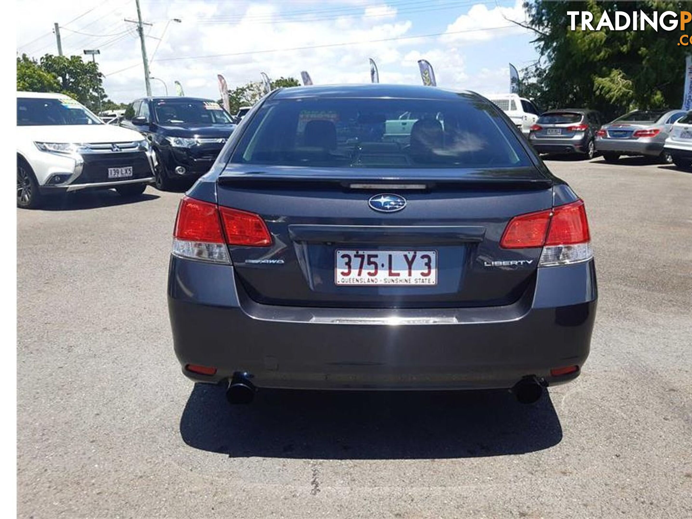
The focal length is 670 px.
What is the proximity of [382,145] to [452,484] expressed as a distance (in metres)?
1.68

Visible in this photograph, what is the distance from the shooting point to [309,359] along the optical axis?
2.68 meters

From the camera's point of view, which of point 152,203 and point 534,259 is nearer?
point 534,259

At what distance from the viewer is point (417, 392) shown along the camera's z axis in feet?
11.8

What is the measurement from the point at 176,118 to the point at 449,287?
36.0 feet

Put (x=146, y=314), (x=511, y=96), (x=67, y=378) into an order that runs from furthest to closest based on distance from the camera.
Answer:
(x=511, y=96) > (x=146, y=314) > (x=67, y=378)

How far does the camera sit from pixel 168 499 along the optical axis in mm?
2640

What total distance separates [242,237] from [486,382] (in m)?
1.15

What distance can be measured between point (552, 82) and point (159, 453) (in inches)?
1124

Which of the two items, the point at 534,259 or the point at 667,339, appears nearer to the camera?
the point at 534,259

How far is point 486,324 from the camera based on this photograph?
266 centimetres

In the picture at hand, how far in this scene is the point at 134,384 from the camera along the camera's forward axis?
3.74 m

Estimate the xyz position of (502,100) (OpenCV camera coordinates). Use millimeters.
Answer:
(5511, -5630, 23602)

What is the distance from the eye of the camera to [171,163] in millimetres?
11831

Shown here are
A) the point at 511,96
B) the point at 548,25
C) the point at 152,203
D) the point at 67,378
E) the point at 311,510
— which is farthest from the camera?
the point at 548,25

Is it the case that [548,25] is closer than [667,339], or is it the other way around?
[667,339]

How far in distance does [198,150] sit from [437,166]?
30.6 feet

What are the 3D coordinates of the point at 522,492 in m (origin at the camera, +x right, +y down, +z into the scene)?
(0.70, 0.93, 2.67)

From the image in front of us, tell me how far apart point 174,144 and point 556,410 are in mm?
9678

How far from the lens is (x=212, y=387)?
3.68 m

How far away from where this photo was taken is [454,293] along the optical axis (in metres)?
2.70

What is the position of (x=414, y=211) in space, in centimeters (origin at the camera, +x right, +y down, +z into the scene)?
(27, -19, 266)

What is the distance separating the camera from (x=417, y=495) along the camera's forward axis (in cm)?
266
